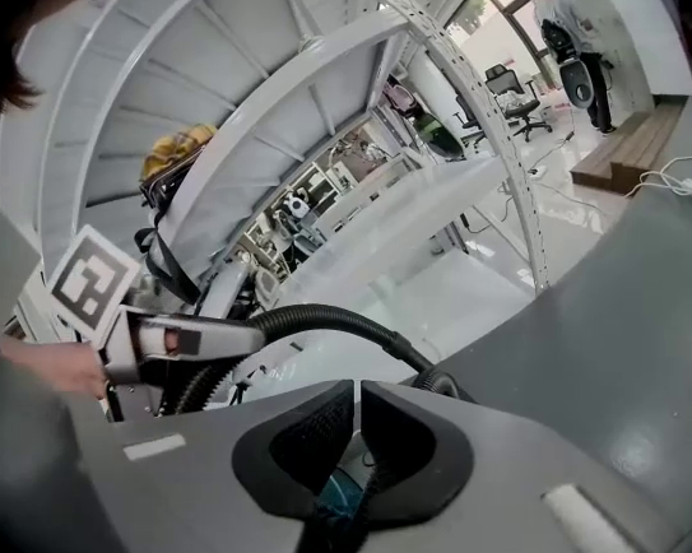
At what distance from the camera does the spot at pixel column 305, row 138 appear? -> 63.9 cm
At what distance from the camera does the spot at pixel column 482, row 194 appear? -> 32.1 cm
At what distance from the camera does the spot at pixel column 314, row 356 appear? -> 119.9 cm
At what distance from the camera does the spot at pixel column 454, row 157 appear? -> 92.9 cm
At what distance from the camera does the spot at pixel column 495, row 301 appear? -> 59.2 cm
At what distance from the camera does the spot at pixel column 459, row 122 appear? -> 302.0 cm
